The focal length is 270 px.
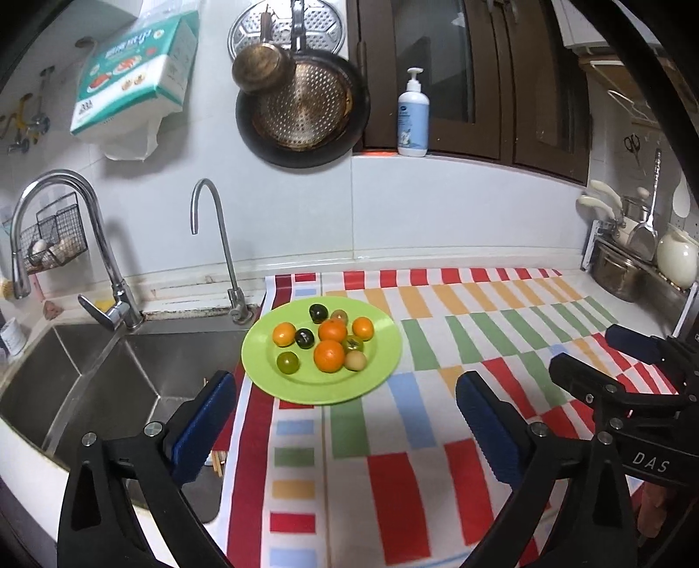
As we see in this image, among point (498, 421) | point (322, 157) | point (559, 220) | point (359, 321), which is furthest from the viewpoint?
point (559, 220)

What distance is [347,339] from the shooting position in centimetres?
34.9

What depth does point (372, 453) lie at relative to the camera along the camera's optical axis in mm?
235

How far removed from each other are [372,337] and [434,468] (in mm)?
206

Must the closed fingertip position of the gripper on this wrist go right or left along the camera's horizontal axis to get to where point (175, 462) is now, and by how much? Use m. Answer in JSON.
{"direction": "left", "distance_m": 0.051}

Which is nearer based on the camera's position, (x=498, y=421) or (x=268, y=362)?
(x=498, y=421)

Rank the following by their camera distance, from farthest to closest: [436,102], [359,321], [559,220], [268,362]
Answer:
1. [559,220]
2. [436,102]
3. [359,321]
4. [268,362]

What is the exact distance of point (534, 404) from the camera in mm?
258

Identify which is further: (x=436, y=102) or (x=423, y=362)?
(x=436, y=102)

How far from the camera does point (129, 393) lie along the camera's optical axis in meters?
0.417

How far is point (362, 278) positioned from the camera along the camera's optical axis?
1.751 feet

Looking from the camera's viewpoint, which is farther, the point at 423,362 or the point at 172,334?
the point at 172,334

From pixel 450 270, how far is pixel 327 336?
0.335m

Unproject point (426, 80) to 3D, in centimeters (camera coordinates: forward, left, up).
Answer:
(42.5, -17.5, 47.3)

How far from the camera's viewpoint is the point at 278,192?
458mm

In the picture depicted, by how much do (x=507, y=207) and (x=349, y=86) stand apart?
425mm

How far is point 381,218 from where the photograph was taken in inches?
19.82

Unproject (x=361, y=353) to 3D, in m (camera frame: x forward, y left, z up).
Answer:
(0.333, -0.019, -0.071)

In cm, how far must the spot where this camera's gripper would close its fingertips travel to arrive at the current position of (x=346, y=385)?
18.4

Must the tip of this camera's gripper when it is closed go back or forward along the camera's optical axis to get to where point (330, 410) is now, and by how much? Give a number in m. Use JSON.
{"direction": "forward", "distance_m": 0.154}

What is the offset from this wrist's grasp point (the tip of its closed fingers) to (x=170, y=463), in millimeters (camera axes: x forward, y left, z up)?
(-74, 53, -15)

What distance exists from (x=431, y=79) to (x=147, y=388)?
0.957m

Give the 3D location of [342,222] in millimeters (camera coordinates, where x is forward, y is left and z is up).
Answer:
(501, 7, 142)

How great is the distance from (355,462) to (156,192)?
0.576m

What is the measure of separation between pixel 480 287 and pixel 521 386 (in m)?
0.273

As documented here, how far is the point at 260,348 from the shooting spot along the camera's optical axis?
35.6 centimetres

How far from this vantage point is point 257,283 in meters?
0.527
